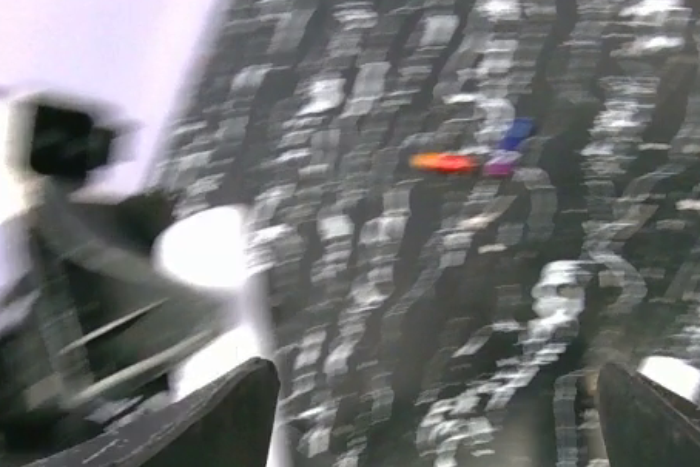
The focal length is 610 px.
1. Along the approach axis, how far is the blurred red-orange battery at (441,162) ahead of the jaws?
Approximately 11.8 in.
